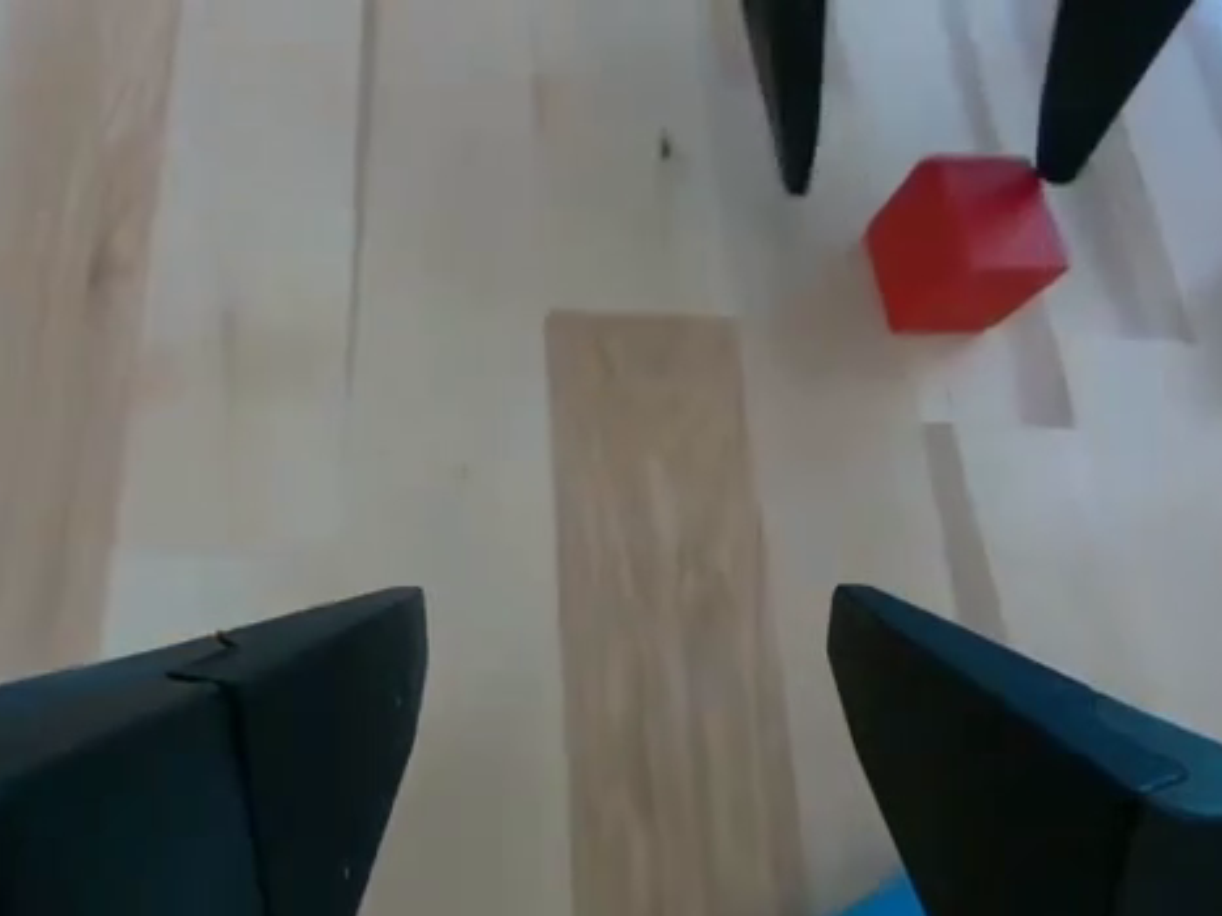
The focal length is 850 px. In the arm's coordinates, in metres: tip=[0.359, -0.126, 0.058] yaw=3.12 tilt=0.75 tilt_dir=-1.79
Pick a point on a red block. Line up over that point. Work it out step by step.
Red block: pixel (966, 239)
Spot straight below the gripper: (546, 697)
Gap right in the image ~ 0.090 m
Gap up in the image ~ 0.098 m
Image right, in the arm's axes = (cos(yaw), sin(yaw)) = (cos(3.12), sin(3.12)) = (-1.000, 0.022)
Image up, in the arm's axes = (-sin(yaw), cos(yaw)) = (-0.022, -1.000)
Move = gap right * image right + gap up * image up = 0.090 * (-1.000, 0.022) + 0.098 * (-0.022, -1.000) = (-0.092, -0.096) m
Goal = tip + move = (0.359, -0.126) + (-0.092, -0.096) = (0.267, -0.222) m
Distance to move = sqrt((-0.092)**2 + (-0.096)**2) = 0.133 m
Already lined up (within 0.02 m)? 0.133 >= 0.02, so no
